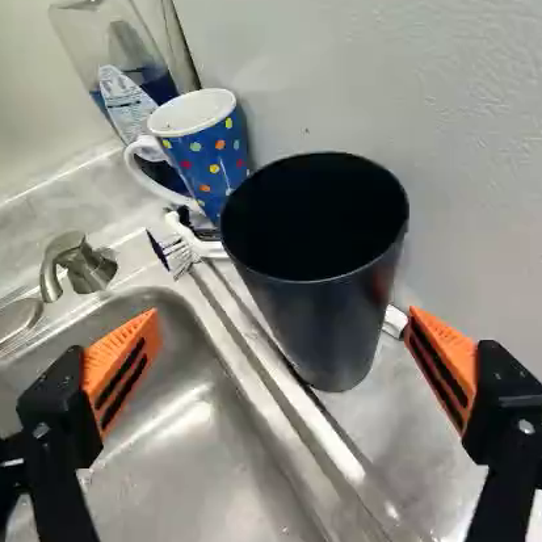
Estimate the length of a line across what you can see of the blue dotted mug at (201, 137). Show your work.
Physical size ≈ 14.1 cm
Opposite edges: (164, 197), (231, 91)
Apparent size = √((231 - 164)² + (197 - 91)²) = 125 px
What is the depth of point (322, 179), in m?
0.18
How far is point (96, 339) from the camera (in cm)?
36.3
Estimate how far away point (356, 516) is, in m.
0.20
